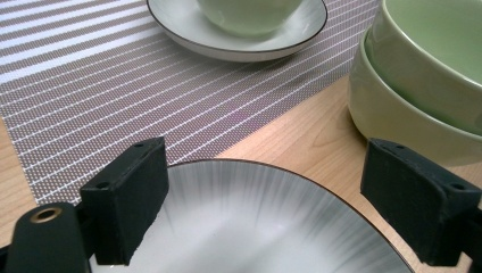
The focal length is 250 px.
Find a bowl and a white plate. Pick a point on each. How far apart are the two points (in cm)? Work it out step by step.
Bowl: pixel (389, 120), depth: about 15.0 cm
White plate: pixel (177, 14), depth: about 25.6 cm
Offset in the image plane: about 19.6 cm
Depth offset = 25.6 - 15.0 = 10.6 cm
Straight-line distance = sqrt(offset in the image plane^2 + depth offset^2) = sqrt(19.6^2 + 10.6^2) = 22.3 cm
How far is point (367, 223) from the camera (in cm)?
11.6
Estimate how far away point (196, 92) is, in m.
0.209
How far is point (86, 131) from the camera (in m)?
0.176
